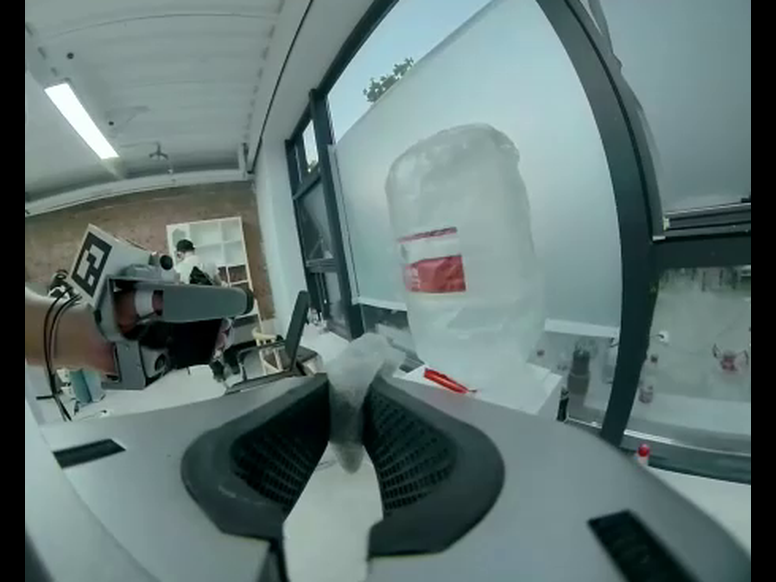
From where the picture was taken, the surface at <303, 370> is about 1.43 meters away.
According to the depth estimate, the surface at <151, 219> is 2.24 meters from the camera.
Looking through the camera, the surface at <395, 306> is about 1.59 meters away.
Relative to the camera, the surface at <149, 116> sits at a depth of 1.26 meters.
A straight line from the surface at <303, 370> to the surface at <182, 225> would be 2.76 meters long.
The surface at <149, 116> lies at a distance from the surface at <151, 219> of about 1.57 meters.
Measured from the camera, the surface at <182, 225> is 2.40 meters away.
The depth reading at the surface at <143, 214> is 2.16 meters.
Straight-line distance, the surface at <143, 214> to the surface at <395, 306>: 3.64 meters.
